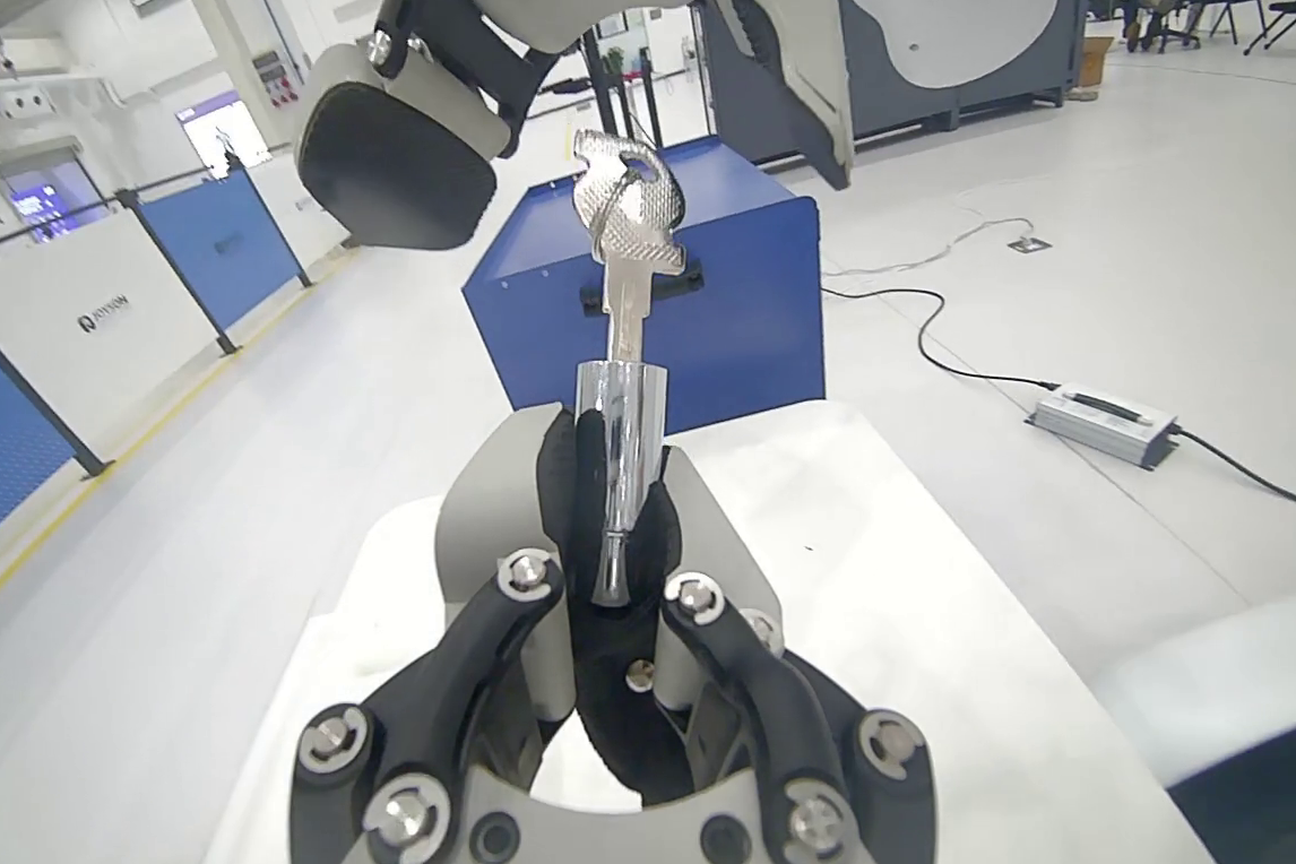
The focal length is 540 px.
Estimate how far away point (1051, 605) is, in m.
0.982
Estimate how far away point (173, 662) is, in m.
1.452
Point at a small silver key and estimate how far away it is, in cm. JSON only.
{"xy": [628, 195], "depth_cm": 11.4}
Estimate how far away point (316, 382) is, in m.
2.879
